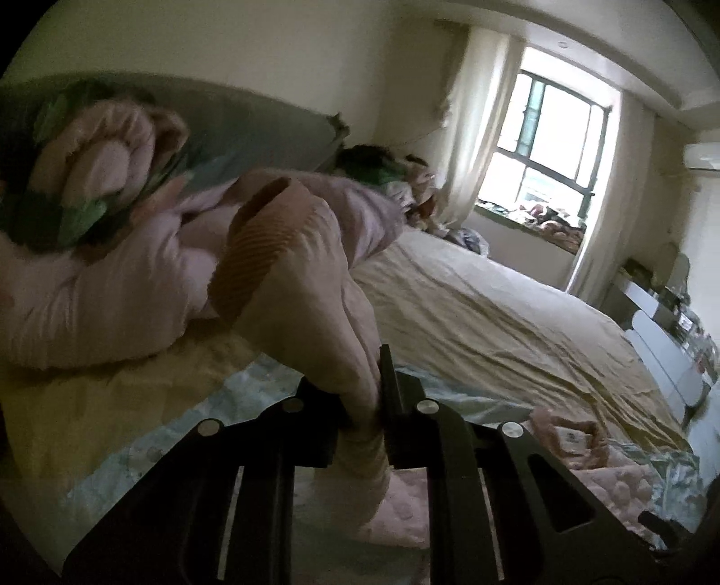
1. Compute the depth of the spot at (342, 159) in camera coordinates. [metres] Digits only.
1.821
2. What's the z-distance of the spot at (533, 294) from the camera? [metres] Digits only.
1.216
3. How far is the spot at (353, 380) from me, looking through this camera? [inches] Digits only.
3.2
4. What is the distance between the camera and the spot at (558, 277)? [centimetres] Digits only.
230.6
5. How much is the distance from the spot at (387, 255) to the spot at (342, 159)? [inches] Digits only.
40.5
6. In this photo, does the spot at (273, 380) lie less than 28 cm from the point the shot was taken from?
No
